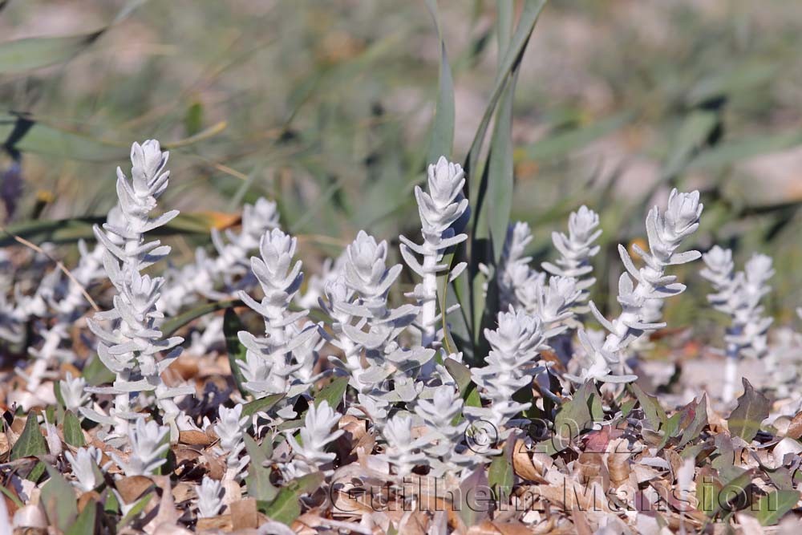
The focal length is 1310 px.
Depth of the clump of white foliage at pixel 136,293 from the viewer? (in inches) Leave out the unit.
22
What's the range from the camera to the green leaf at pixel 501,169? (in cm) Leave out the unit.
68
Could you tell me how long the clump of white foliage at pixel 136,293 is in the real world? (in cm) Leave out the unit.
13
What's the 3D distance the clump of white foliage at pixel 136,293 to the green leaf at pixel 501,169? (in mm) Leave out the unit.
218
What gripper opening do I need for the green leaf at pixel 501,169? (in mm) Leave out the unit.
13
